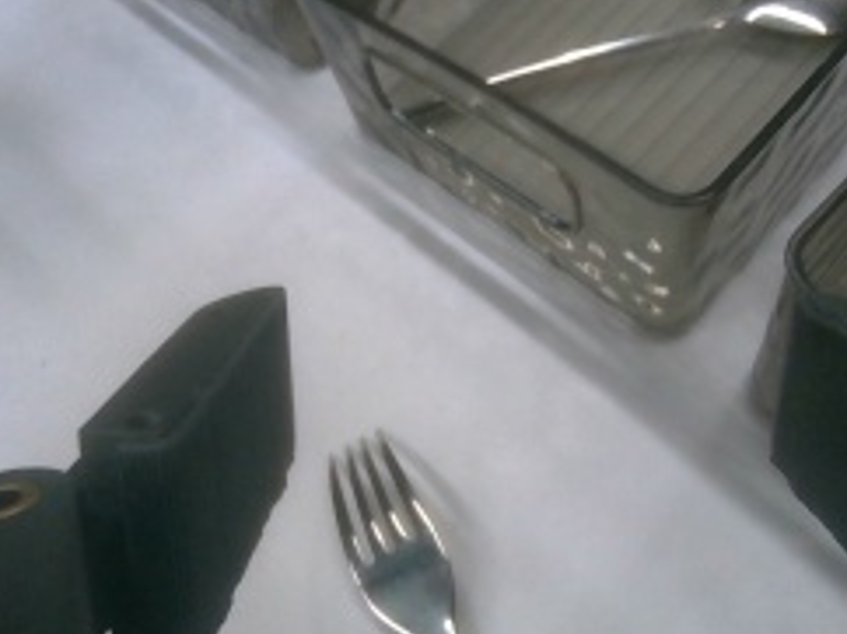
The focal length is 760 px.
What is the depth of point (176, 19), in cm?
34.6
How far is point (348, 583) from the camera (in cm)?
21.5
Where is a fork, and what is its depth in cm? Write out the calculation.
Position in the image: (390, 541)
Opposite edges: (364, 595), (445, 562)
Size in the image = √((445 - 364)² + (595 - 562)²) = 87 px
Real size ≈ 2.3 cm
Depth = focal length × real size / size in the image = 760 × 2.3 / 87 = 20.1 cm
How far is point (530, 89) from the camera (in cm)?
28.6
